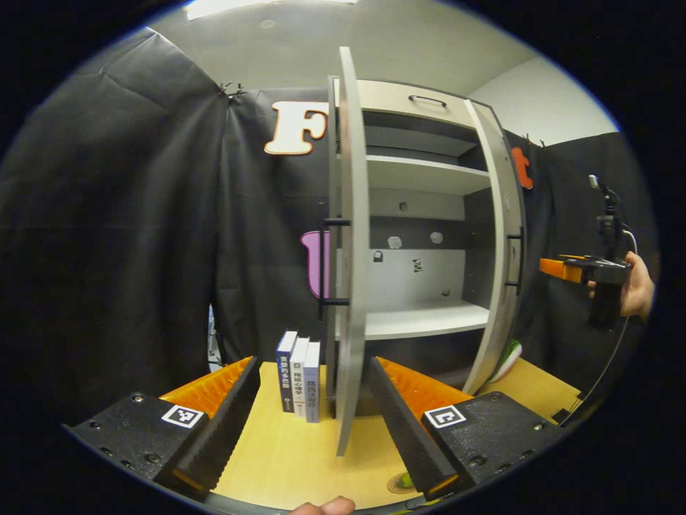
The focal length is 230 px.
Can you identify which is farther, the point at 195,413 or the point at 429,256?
the point at 429,256

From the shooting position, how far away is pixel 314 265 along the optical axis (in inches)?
31.23

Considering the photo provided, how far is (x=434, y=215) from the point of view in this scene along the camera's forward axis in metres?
0.734

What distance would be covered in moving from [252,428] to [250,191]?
2.847 ft

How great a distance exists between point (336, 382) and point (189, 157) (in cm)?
81.3

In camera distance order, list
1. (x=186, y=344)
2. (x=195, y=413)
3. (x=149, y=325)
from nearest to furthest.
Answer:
(x=195, y=413), (x=149, y=325), (x=186, y=344)

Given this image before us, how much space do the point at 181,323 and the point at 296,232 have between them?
510 mm

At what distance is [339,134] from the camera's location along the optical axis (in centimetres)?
42.8

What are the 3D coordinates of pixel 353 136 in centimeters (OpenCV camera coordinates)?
(1.4, -14.0, 20.5)

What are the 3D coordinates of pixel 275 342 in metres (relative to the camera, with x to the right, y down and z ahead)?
(-0.255, 0.375, 0.802)

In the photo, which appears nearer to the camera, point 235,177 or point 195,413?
point 195,413

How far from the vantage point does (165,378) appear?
0.374m

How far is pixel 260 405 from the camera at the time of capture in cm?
53.8

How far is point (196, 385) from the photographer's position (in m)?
0.084

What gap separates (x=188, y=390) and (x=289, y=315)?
75.6cm

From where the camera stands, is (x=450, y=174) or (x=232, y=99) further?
(x=232, y=99)

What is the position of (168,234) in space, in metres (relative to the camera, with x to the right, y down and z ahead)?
(-0.440, -0.071, 0.455)

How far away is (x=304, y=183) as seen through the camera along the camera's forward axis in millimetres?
767

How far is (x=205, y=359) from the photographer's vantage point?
565 millimetres

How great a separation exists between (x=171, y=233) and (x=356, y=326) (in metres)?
0.538

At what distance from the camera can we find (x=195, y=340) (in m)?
0.534

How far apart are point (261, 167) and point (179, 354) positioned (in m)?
0.751

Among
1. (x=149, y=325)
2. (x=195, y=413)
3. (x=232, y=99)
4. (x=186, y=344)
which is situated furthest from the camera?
(x=232, y=99)
